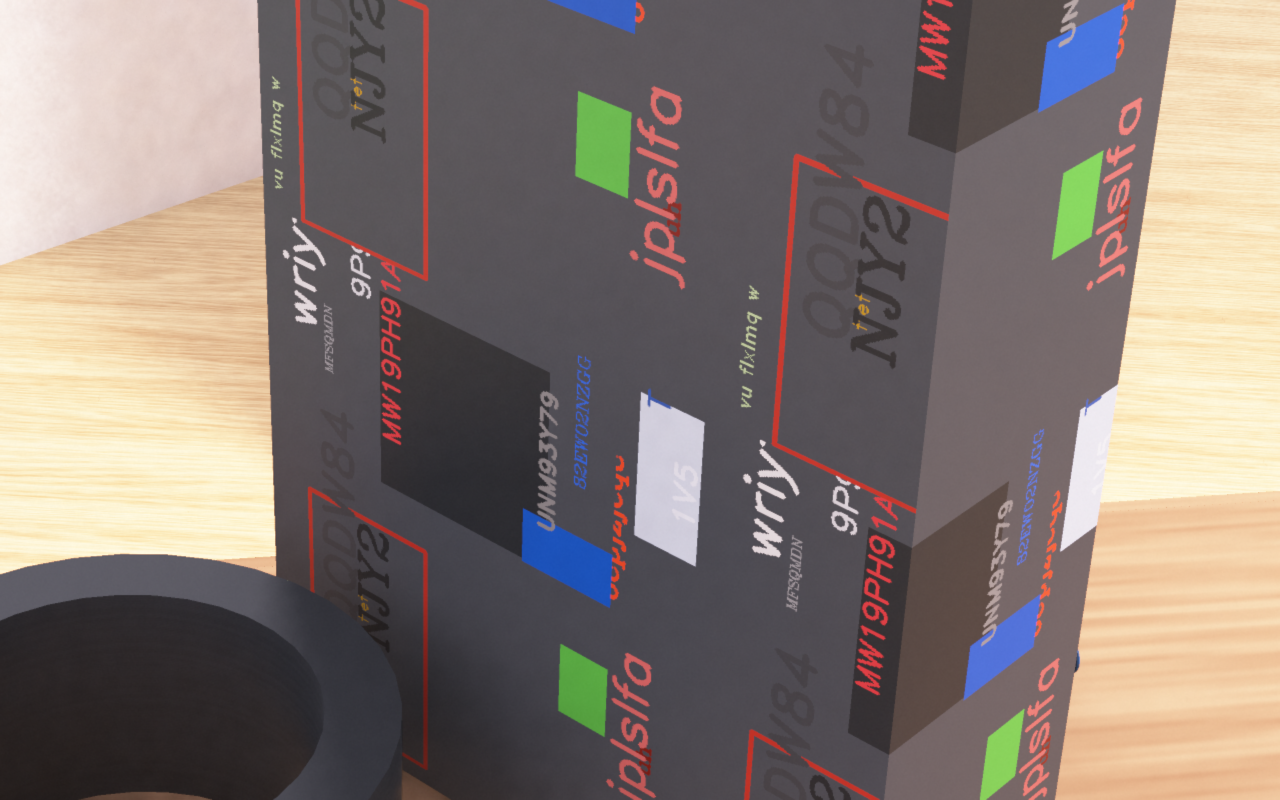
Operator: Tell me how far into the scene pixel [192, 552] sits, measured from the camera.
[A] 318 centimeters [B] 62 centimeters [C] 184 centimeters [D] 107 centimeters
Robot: [A]
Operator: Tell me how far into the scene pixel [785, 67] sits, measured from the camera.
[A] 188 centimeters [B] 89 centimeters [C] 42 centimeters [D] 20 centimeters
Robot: [C]
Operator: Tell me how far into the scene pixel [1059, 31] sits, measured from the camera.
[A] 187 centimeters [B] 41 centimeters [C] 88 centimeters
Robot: [B]
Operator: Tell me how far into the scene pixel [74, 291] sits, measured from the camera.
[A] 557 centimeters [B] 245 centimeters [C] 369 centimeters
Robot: [C]
